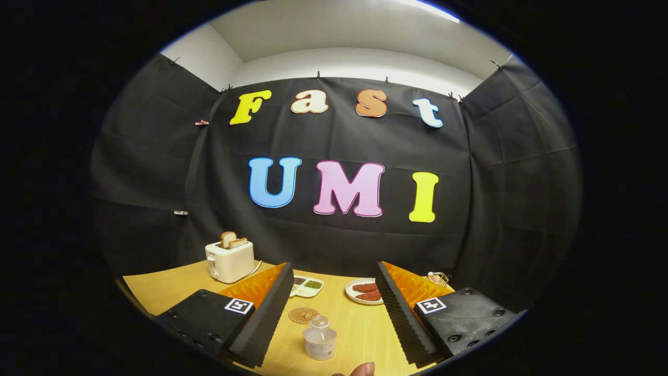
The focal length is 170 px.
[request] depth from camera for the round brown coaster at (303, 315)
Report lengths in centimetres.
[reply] About 33.9 cm
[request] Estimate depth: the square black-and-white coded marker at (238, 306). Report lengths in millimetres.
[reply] About 60 mm
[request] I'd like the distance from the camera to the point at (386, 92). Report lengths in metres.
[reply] About 0.919 m
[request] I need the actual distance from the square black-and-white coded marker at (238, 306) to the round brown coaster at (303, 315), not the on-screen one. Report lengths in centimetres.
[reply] About 41.4 cm
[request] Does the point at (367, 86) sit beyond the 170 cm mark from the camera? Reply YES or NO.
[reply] NO
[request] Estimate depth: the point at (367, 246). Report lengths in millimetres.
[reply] About 806 mm
